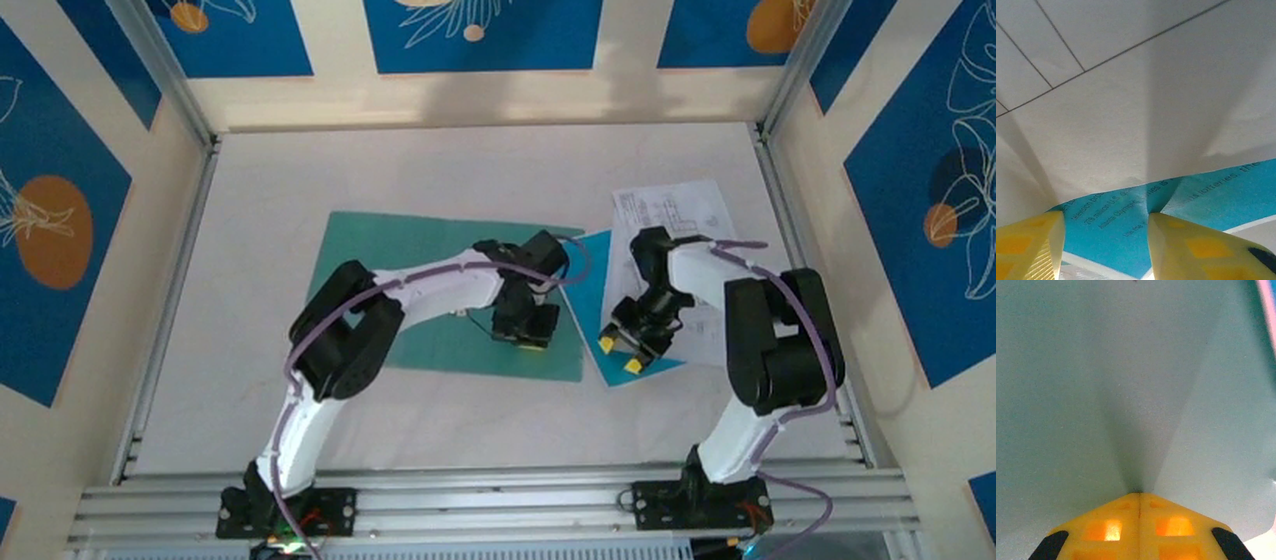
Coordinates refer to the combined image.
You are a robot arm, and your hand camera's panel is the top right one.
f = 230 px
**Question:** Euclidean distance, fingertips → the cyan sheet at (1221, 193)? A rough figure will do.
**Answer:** Approx. 5 cm

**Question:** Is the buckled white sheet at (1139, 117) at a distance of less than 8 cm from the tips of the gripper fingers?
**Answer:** Yes

